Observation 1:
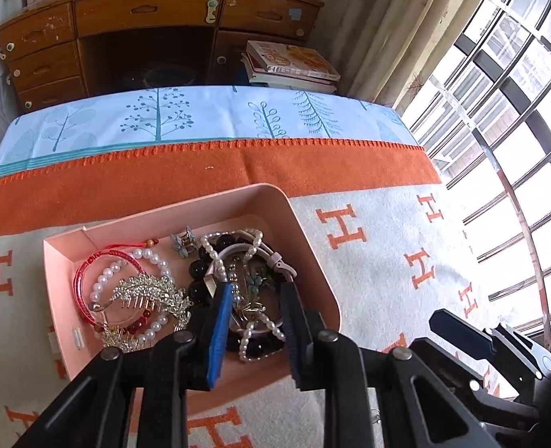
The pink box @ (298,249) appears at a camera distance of 0.175 meters.
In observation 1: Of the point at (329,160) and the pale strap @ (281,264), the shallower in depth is the pale strap @ (281,264).
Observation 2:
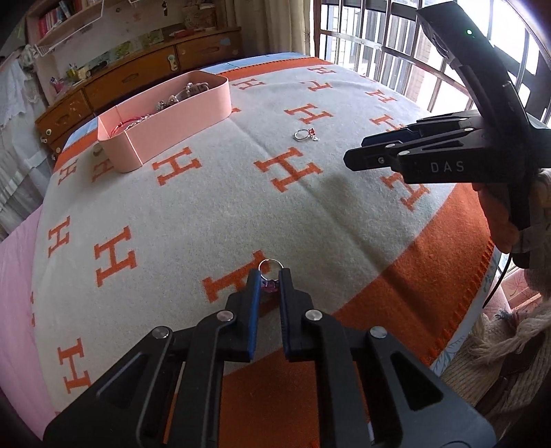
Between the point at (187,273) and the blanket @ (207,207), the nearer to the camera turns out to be the point at (187,273).
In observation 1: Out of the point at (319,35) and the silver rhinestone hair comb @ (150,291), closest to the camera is the silver rhinestone hair comb @ (150,291).
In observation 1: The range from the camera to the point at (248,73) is 0.600 meters.
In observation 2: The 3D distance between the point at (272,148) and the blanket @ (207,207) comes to 0.089 meters.
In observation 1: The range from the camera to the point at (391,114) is 0.405 meters.
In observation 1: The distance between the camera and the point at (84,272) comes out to 0.138 meters.
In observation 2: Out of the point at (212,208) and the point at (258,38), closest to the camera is the point at (212,208).
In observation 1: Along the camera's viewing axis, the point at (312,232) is 0.227 meters out.
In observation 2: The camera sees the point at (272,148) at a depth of 0.202 meters.
